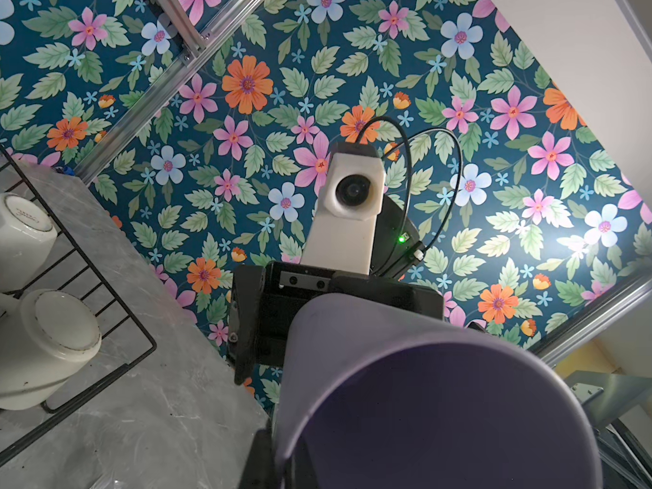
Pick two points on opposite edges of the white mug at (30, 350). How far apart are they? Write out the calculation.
True size ≈ 9.7 cm
Opposite edges: (16, 299), (45, 399)
Size in the image = √((45 - 16)² + (399 - 299)²) = 104 px
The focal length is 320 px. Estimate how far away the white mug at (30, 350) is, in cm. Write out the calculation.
Distance = focal length × true size / size in the image = 320 × 9.7 / 104 = 29.8 cm
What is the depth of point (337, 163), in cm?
19.6
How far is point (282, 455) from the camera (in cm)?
7.2
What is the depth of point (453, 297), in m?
0.76
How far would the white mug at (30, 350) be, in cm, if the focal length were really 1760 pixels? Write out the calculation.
Distance = focal length × true size / size in the image = 1760 × 9.7 / 104 = 164.2 cm
